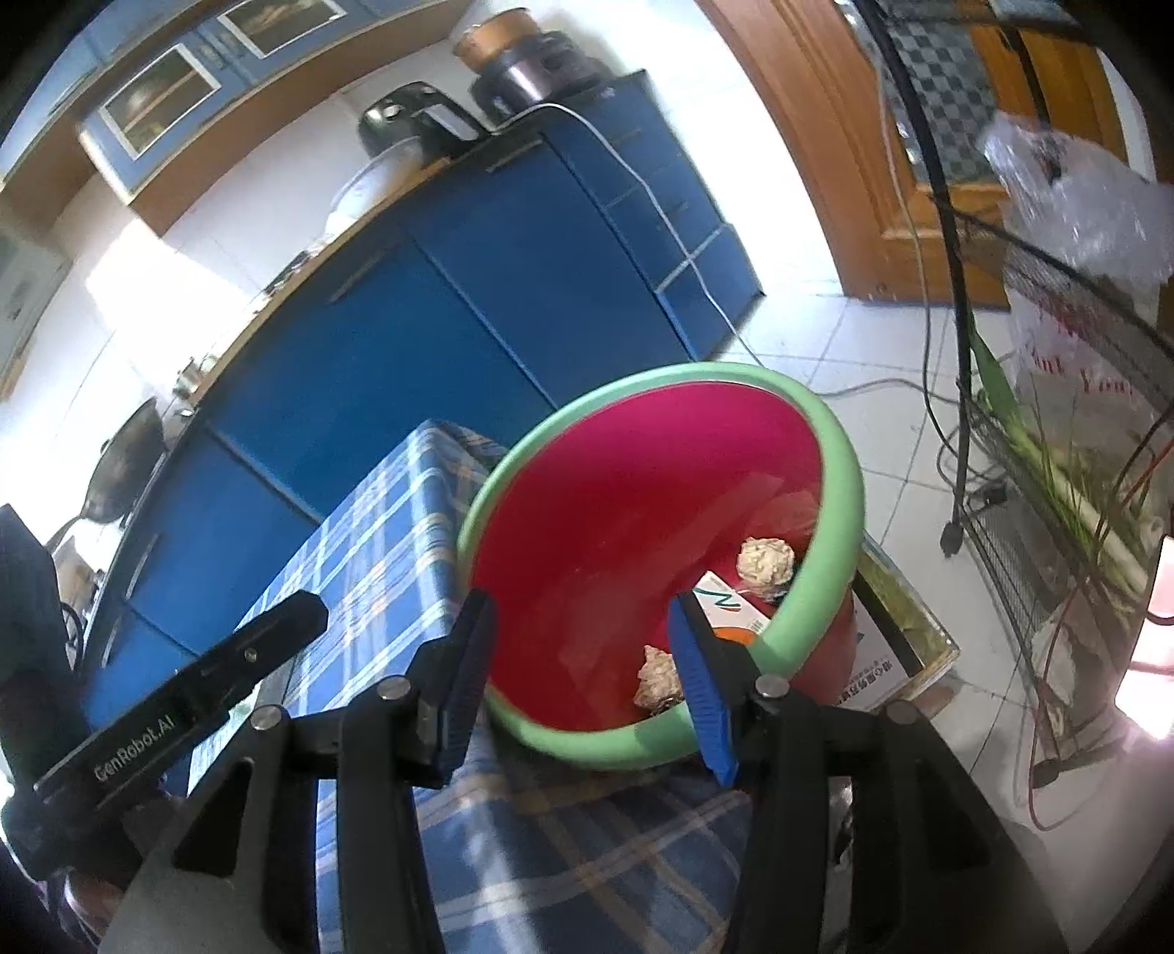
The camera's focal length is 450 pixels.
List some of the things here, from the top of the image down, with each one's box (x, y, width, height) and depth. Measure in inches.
- blue cabinet: [405, 135, 283, 271]; 29.6 in
- blue cabinet: [202, 219, 350, 296]; 26.6 in
- blue cabinet: [660, 225, 102, 135]; 44.1 in
- green and red plastic basin: [458, 363, 406, 406]; 14.2 in
- crumpled paper ball: [736, 538, 59, 60]; 14.3 in

